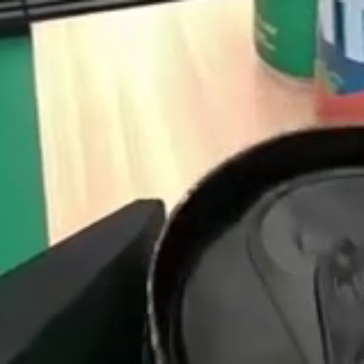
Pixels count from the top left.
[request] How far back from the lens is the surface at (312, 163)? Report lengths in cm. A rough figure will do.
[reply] around 10 cm
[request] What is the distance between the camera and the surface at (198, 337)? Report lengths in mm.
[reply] around 90 mm
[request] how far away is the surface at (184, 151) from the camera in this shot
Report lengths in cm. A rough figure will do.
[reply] around 34 cm
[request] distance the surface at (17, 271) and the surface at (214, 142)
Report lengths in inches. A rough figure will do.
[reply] around 10 in
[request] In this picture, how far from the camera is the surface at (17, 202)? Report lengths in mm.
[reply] around 389 mm
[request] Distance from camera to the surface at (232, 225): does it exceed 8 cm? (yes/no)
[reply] yes
